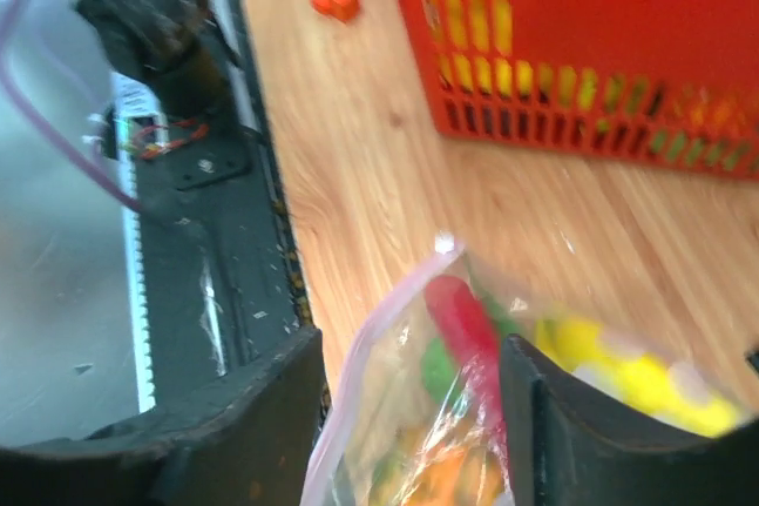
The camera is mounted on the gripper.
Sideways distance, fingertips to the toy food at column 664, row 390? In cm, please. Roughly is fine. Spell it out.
Right by thirteen centimetres

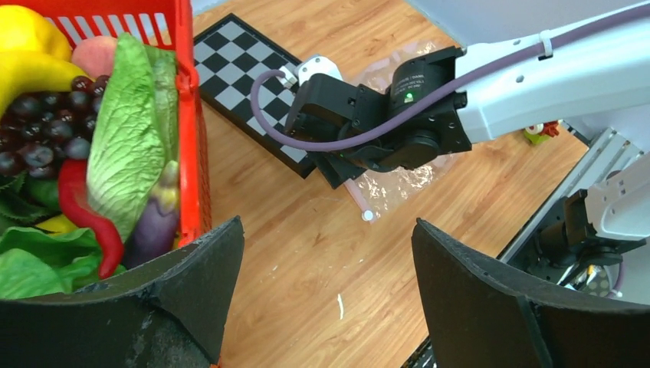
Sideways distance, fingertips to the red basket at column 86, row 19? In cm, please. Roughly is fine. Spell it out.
Left by twenty-seven centimetres

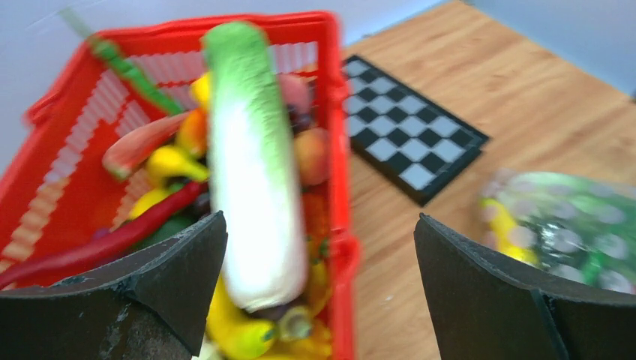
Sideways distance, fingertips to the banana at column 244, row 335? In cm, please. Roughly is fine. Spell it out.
Left by six centimetres

